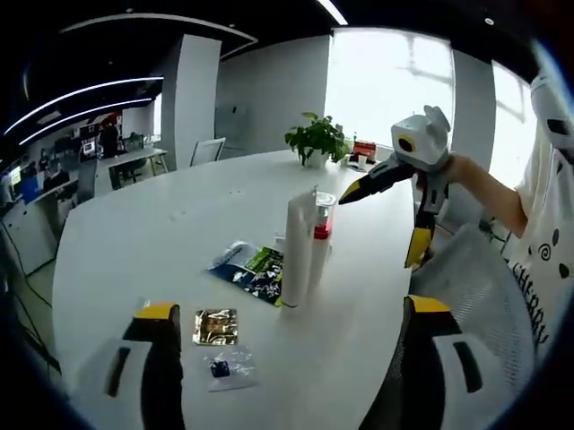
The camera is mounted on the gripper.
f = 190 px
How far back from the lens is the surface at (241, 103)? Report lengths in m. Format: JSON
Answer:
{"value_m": 2.89}
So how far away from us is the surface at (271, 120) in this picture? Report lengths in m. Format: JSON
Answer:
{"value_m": 2.76}
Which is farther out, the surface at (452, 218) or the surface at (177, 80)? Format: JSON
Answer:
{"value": "surface at (177, 80)"}
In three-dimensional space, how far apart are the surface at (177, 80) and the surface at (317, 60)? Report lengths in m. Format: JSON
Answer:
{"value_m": 2.02}
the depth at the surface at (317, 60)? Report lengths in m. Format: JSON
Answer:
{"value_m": 2.05}
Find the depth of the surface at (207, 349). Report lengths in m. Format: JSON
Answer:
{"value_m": 0.18}
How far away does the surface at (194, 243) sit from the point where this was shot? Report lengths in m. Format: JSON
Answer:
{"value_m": 0.39}
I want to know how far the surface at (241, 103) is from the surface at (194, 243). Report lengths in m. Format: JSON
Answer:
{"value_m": 3.30}
